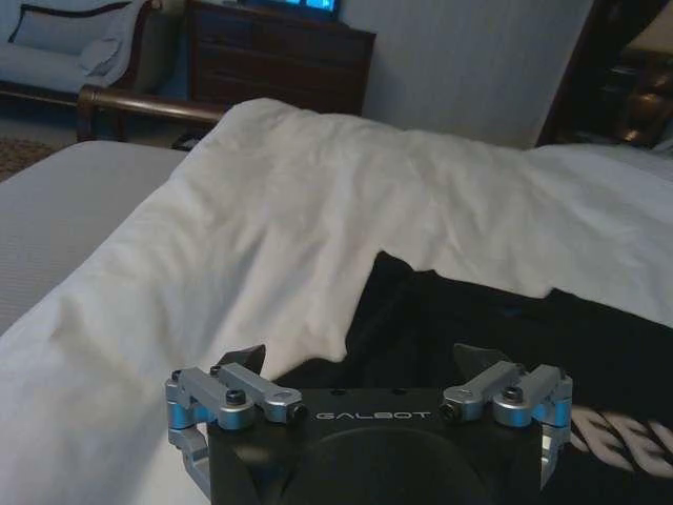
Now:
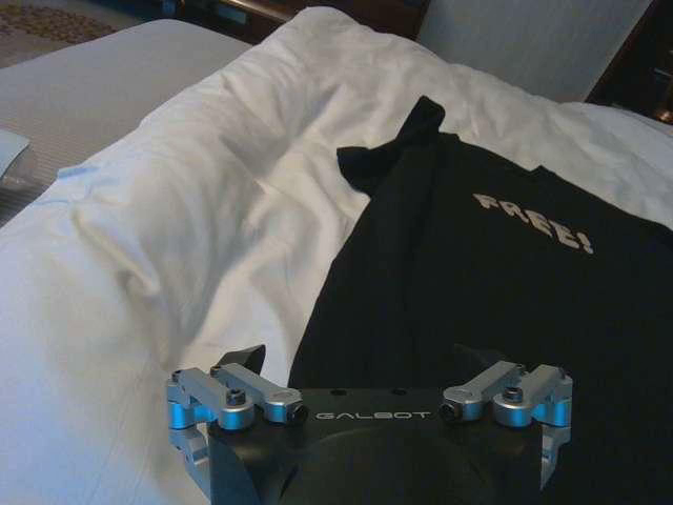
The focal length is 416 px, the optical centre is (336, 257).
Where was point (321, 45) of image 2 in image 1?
[249, 156]
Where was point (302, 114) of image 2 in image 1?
[208, 308]
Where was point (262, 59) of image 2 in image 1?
[149, 226]
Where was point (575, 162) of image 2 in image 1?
[583, 249]
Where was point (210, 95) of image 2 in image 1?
[20, 366]
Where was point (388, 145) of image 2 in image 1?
[338, 363]
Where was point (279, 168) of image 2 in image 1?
[152, 476]
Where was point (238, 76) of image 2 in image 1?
[96, 283]
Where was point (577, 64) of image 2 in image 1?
[527, 95]
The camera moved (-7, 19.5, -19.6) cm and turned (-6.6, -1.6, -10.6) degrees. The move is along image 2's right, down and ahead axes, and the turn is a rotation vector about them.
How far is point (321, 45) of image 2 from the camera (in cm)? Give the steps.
Same point in image 1: (249, 156)
Lens distortion: small
Without the rotation = (249, 156) rotated by (6.6, 1.6, 10.6) degrees = (283, 91)
Shift in y = 91 - 45 = 46 px
Pixels from centre = 91 - 257 = -166 px
Depth = (focal length * move down - pixels from centre * move ahead) / shift = (416 * 19.5 - (-166) * (-19.6)) / 46 = (8112 - 3253.6) / 46 = 4858.4 / 46 = 105.6 cm
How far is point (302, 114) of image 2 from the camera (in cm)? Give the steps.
Same point in image 1: (208, 308)
Lens distortion: small
Without the rotation = (208, 308) rotated by (6.6, 1.6, 10.6) degrees = (218, 237)
Shift in y = 237 - 114 = 123 px
Pixels from centre = 237 - 257 = -20 px
Depth = (focal length * move down - pixels from centre * move ahead) / shift = (416 * 19.5 - (-20) * (-19.6)) / 123 = (8112 - 392) / 123 = 7720 / 123 = 62.8 cm
